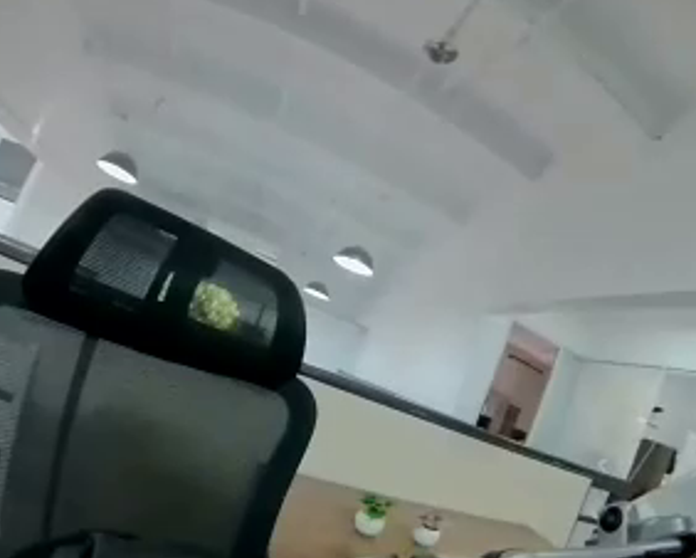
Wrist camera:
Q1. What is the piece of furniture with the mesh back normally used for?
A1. It is normally used for sitting on, usually while working at a desk.

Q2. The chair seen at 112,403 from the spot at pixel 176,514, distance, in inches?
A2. Approximately 7.3 inches.

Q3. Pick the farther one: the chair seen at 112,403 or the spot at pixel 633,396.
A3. The spot at pixel 633,396.

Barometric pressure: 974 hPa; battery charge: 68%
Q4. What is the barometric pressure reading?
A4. 974 hPa

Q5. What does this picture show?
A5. It shows a tilted view of a bright office with a black mesh chair in front, small potted plants on a desk and lamps hanging from the ceiling.

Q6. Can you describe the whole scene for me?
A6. The view is tilted and looks up across an office with a white ceiling and several hanging dome lamps. A black mesh office chair with a headrest fills the lower left, and behind it is a wooden desk surface with small potted plants beside a pale partition. A doorway and some equipment can be seen toward the right.

